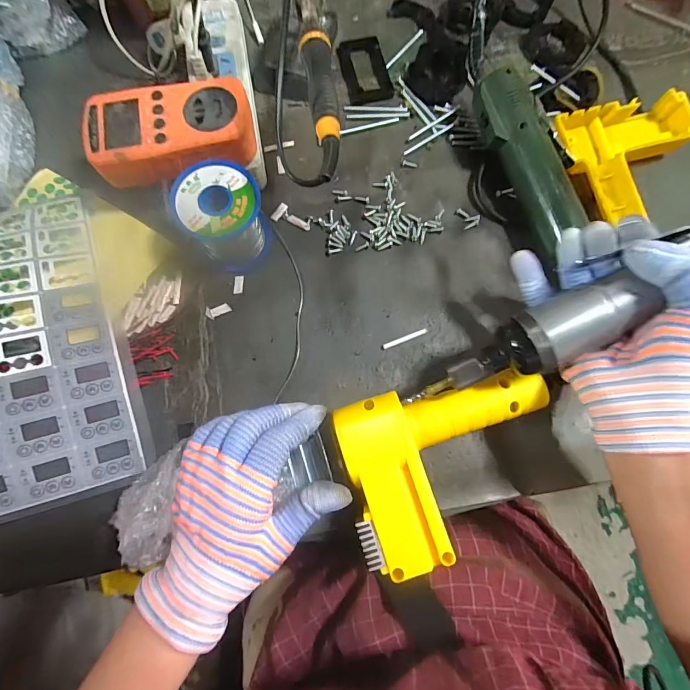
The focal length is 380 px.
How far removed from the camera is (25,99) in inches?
14.91

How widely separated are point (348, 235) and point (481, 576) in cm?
30.7

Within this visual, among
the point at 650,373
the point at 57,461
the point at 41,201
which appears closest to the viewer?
the point at 650,373

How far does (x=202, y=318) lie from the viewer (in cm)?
32.9

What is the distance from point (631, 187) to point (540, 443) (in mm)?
243

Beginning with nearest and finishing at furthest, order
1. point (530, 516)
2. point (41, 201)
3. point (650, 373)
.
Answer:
point (650, 373) < point (41, 201) < point (530, 516)

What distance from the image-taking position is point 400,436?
25.8 centimetres

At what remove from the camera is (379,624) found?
11.57 inches

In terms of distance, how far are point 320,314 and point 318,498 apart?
0.151 metres

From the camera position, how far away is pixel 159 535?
25.4 cm

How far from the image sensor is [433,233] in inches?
13.80

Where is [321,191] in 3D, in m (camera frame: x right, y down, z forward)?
(-0.022, -0.144, 0.358)

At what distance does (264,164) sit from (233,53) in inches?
4.16

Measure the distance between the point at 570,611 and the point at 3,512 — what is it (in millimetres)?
448

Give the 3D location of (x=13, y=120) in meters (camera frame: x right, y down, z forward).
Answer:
(-0.309, -0.210, 0.355)

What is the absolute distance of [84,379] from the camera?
11.87 inches

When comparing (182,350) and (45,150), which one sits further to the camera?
(45,150)

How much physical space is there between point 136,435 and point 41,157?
28.9 centimetres

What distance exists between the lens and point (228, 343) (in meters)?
0.325

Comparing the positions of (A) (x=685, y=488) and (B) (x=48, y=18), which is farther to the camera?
(B) (x=48, y=18)

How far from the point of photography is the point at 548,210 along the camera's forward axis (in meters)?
0.321

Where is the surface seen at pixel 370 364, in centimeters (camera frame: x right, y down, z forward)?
(2.2, 1.6, 32.2)

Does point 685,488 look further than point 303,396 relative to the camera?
No
